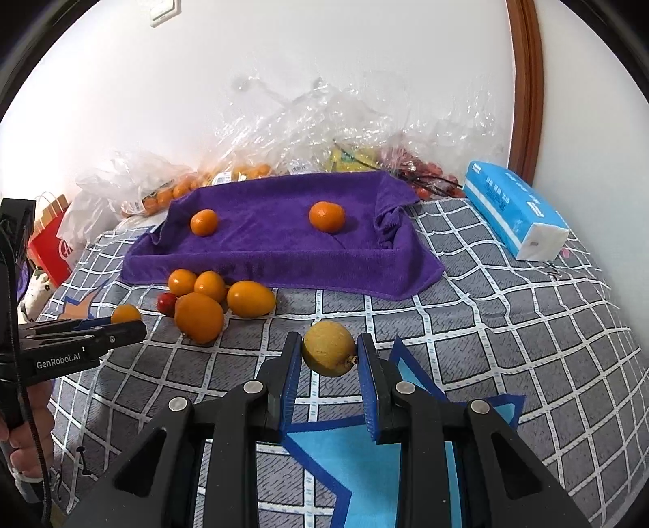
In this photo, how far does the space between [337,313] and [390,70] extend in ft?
1.568

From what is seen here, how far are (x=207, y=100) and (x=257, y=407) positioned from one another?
59.4 cm

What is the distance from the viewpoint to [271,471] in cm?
11.0

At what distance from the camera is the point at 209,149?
41.7cm

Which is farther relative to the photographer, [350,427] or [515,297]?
[515,297]

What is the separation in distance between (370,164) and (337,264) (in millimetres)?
245

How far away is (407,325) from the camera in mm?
180

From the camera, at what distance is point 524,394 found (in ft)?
0.401

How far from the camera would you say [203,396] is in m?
0.154

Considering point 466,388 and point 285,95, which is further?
point 285,95

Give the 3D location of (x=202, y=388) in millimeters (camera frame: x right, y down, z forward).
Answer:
(-97, 85, 160)

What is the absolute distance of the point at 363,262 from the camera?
0.690 ft

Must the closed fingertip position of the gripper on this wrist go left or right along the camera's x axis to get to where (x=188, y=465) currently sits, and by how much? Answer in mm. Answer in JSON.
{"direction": "left", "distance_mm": 41}

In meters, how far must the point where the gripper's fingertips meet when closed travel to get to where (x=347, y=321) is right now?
0.068

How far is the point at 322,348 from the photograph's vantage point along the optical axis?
10.9 cm

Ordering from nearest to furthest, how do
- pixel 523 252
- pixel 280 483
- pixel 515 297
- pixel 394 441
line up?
pixel 394 441
pixel 280 483
pixel 515 297
pixel 523 252

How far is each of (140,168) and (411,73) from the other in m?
0.553

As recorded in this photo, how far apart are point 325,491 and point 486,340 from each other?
149 mm

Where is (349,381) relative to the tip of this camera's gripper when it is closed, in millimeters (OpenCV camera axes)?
(13, 35, 32)

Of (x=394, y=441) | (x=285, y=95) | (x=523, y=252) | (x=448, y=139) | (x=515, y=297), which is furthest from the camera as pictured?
(x=285, y=95)

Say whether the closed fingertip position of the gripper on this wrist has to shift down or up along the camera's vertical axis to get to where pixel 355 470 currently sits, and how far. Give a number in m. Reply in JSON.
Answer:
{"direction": "down", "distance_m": 0.073}

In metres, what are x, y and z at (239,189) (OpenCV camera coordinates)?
(-0.150, -0.147, 0.383)

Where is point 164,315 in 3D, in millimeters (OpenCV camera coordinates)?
(-172, 40, 219)

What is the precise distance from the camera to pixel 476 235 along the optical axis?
25.6 cm

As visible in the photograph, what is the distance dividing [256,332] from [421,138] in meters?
0.429

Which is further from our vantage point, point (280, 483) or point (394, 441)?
point (280, 483)

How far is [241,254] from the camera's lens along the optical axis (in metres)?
0.223
